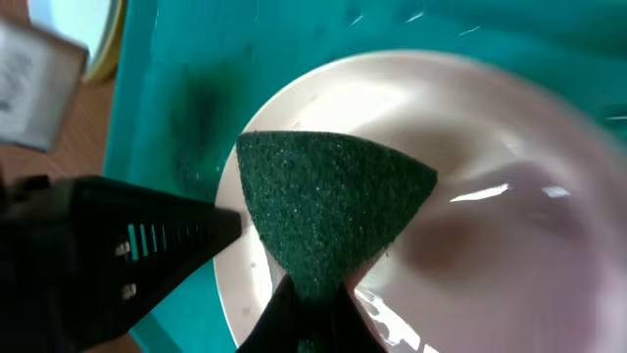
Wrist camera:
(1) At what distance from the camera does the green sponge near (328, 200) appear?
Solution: 7.9 centimetres
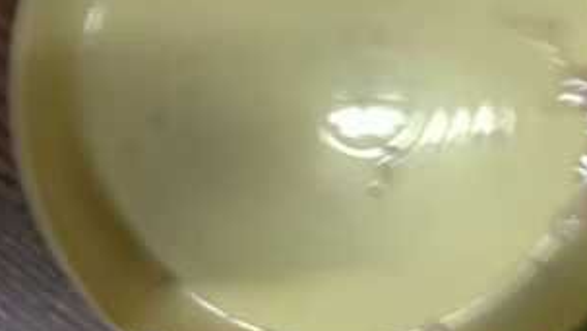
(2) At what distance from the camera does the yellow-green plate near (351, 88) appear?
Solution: 18.8 centimetres
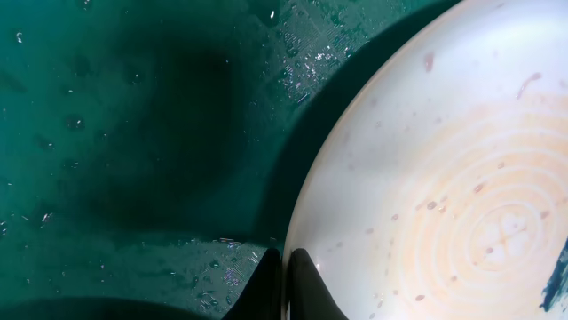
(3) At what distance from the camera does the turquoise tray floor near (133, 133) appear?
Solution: 8.8 centimetres
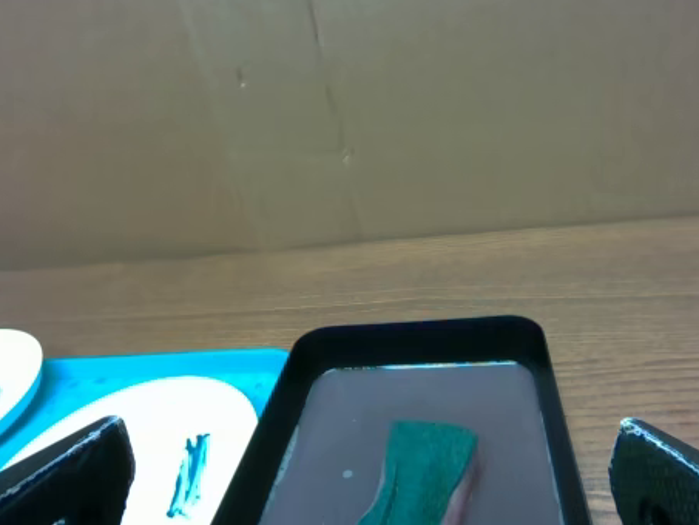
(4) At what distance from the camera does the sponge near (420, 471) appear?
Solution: 27.4 centimetres
